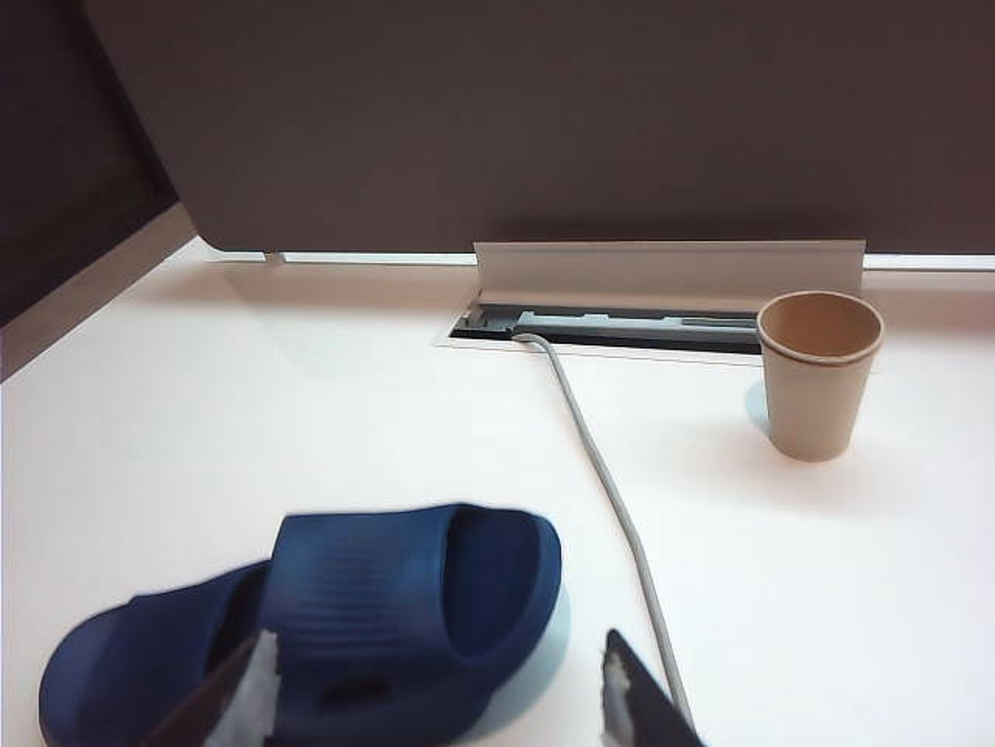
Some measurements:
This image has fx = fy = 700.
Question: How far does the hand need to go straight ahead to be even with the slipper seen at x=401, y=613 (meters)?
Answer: 0.169 meters

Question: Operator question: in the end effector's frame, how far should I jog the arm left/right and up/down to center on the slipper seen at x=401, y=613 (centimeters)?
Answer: Left: 4.5 centimeters, down: 19.9 centimeters

